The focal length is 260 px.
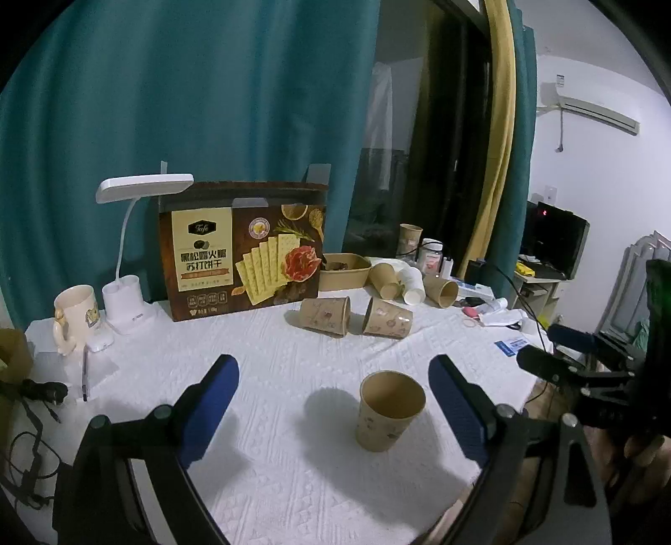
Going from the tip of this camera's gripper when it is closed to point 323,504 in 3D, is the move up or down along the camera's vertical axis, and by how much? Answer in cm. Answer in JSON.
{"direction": "down", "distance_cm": 19.3}

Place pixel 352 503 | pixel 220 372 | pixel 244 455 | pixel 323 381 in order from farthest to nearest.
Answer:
pixel 323 381
pixel 244 455
pixel 352 503
pixel 220 372

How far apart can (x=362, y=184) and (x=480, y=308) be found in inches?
43.51

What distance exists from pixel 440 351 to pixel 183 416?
479mm

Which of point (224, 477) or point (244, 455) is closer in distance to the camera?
point (224, 477)

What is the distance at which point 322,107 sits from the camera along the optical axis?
49.2 centimetres

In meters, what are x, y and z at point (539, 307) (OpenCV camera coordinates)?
(1.325, 0.137, 1.254)

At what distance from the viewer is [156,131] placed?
0.35 metres

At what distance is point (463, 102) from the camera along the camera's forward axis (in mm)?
943

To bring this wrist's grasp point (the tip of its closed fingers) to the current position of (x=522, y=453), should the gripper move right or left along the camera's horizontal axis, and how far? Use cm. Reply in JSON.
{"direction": "right", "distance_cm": 5.5}

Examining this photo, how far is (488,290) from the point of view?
2.258 feet

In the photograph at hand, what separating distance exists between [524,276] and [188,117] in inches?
57.15

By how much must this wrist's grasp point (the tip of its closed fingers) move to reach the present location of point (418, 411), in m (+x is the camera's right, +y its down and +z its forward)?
(0.091, 0.098, 0.108)

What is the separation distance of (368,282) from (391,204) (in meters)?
0.90

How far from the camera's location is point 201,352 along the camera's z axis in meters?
0.38

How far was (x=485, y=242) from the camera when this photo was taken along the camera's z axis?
41.43 inches

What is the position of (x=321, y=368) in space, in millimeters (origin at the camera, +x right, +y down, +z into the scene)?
(-18, 132, 396)

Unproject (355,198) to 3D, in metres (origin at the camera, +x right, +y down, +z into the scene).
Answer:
(0.137, -0.525, 1.487)

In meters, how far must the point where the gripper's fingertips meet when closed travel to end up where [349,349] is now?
0.33

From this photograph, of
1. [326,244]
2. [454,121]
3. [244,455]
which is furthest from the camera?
[454,121]

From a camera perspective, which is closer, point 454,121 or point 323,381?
point 323,381

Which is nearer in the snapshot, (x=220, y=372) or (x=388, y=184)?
(x=220, y=372)

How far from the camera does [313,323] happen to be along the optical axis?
467 mm

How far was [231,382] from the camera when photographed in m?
0.10

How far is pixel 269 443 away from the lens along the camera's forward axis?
0.854 feet

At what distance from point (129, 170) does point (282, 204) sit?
33.6 centimetres

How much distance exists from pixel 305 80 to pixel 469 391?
64.3 cm
